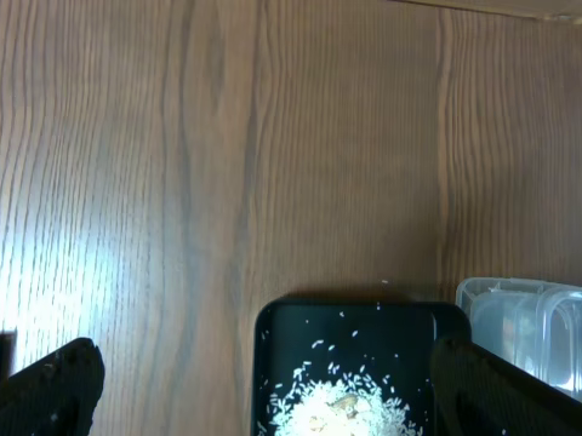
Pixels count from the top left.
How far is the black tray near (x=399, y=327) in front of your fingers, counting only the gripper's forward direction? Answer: Around 218 mm
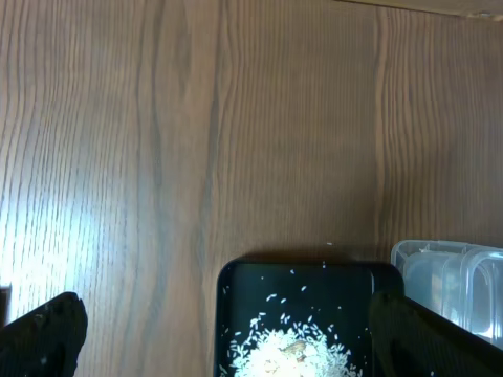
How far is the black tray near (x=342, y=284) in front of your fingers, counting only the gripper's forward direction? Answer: Around 217 mm
